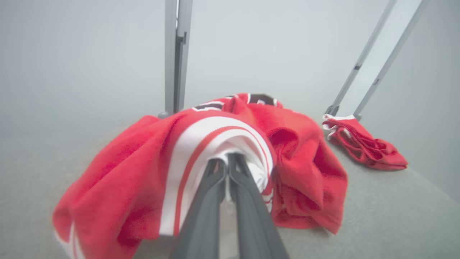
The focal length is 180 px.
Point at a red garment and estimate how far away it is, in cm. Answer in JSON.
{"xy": [374, 152], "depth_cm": 33.8}
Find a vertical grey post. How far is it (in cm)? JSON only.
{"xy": [332, 109], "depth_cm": 109.9}
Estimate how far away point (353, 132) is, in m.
0.362
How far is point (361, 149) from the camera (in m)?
0.346
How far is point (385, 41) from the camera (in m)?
0.855
